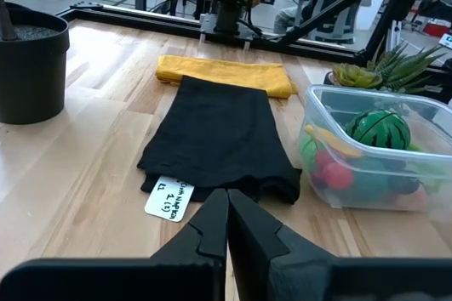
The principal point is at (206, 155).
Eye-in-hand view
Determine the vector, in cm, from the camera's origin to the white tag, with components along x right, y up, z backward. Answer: (-3.5, -4.3, -25.2)
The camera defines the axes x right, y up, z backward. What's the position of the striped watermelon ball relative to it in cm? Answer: (17.7, 2.7, -28.0)
